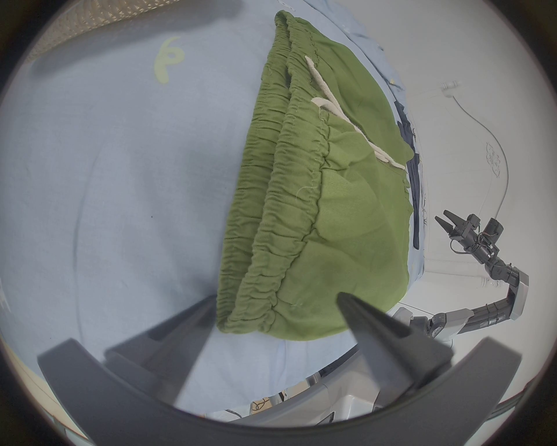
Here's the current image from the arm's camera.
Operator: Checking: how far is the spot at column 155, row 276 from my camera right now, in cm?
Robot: 6.1 cm
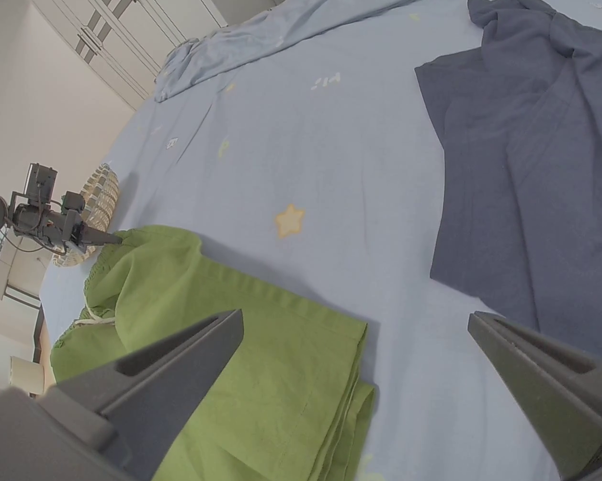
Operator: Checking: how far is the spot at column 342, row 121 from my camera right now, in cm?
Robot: 27.6 cm
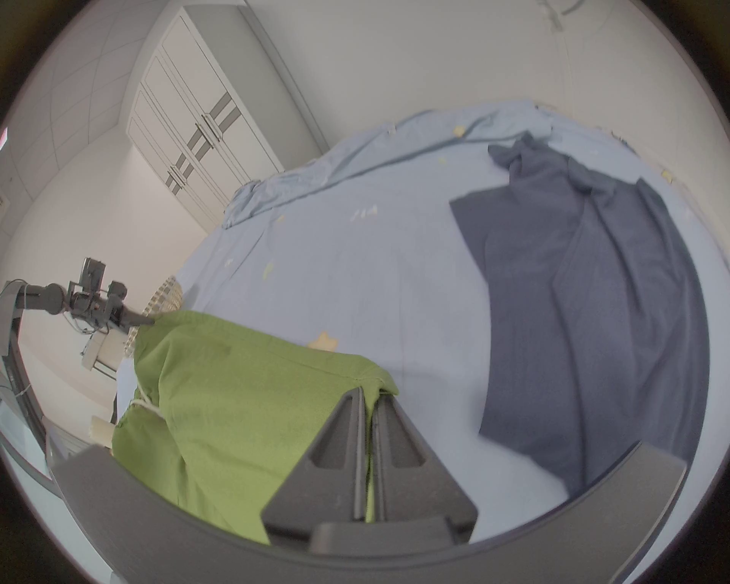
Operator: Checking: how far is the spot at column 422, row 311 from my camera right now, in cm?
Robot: 17.1 cm
